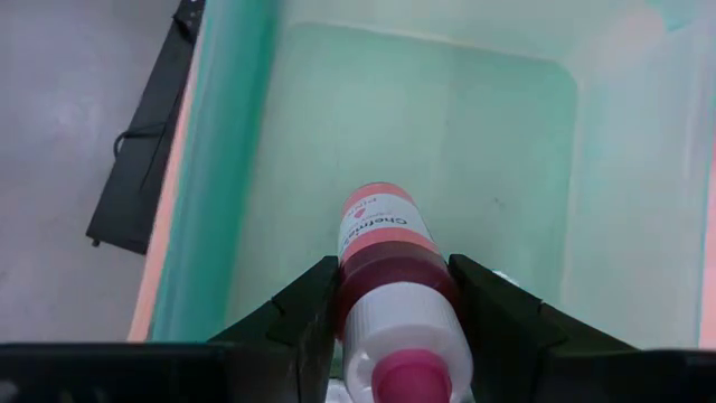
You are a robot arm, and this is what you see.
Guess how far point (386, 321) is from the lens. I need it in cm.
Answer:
7.4cm
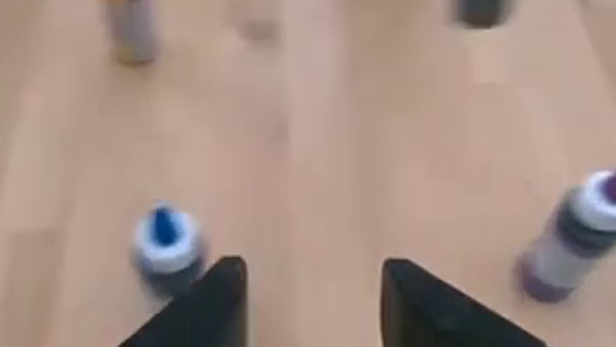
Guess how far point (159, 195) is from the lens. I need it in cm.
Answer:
43.9cm
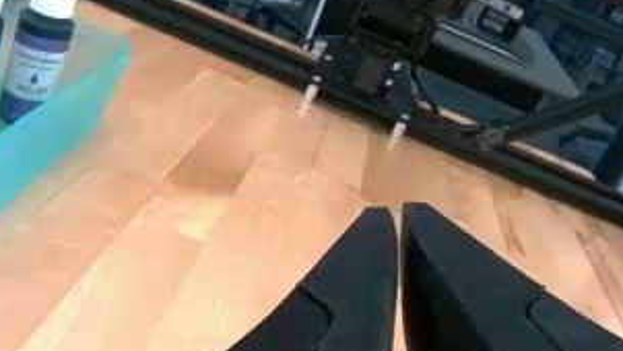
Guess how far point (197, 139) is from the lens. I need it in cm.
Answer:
55.2cm
